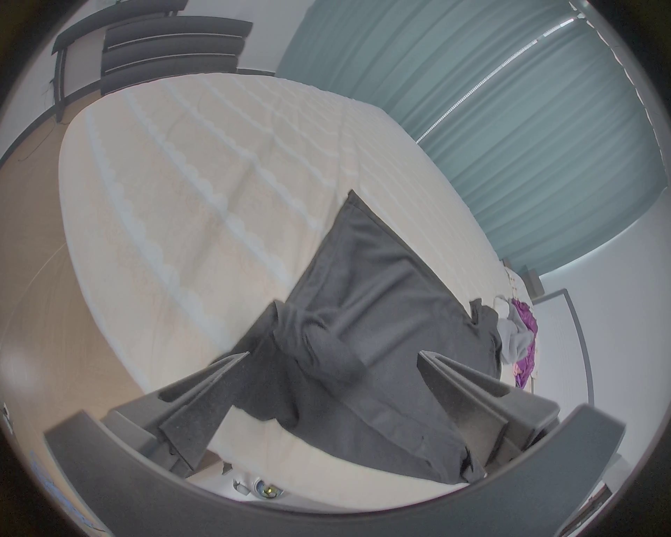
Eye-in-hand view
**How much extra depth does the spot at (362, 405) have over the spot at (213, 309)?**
Roughly 2.3 centimetres farther from the camera.

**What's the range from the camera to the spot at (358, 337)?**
It's 17.4 centimetres away.

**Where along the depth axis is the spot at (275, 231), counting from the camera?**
18.3 centimetres, roughly.

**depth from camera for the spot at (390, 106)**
Close to 109.2 centimetres.

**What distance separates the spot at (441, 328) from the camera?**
The spot at (441, 328) sits about 26.5 centimetres away.

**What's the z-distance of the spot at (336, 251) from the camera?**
Close to 20.1 centimetres.

